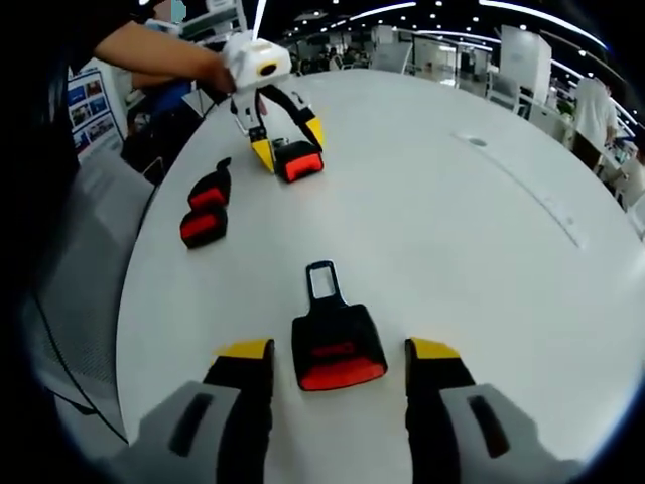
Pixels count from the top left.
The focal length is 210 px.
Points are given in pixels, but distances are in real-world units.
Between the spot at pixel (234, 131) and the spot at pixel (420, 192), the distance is 485 millimetres.
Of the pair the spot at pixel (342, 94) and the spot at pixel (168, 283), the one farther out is the spot at pixel (342, 94).
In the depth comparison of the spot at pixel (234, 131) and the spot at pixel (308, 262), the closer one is the spot at pixel (308, 262).
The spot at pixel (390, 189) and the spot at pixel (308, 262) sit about 119 millimetres from each other.
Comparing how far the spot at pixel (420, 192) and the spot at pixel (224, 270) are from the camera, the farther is the spot at pixel (420, 192).
